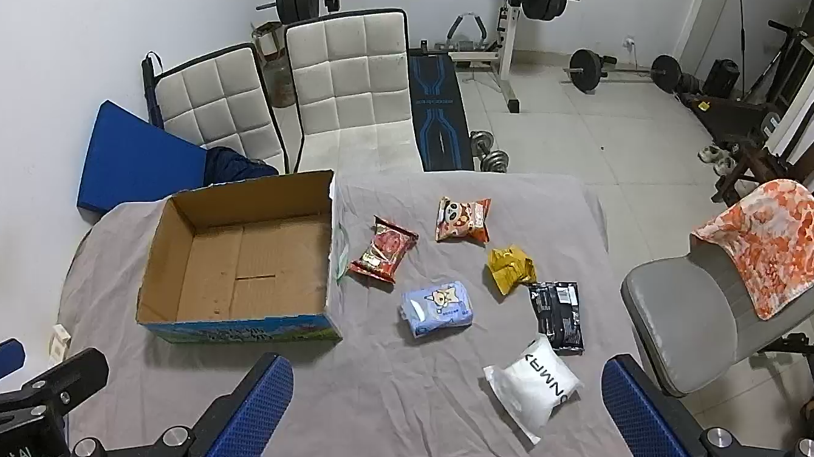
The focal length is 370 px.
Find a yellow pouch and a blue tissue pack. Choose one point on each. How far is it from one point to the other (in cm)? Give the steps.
Yellow pouch: at (510, 267), depth ≈ 58.2 cm
Blue tissue pack: at (438, 304), depth ≈ 55.1 cm
Difference across the image ≈ 12.4 cm
Depth difference = 58.2 - 55.1 = 3.1 cm
Total distance = √(difference across the image² + depth difference²) = √(12.4² + 3.1²) = 12.8 cm
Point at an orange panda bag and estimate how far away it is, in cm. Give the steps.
Location: (463, 220)
Edges: (437, 219), (486, 222)
Span in the image = √((486 - 437)² + (222 - 219)²) = 49 px
Physical span ≈ 8.6 cm
Depth = focal length × physical span / span in the image = 370 × 8.6 / 49 = 64.9 cm
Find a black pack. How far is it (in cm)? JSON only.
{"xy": [557, 317], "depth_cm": 56.7}
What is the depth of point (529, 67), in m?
2.351
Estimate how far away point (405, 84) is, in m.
1.172
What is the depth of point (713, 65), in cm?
227.1
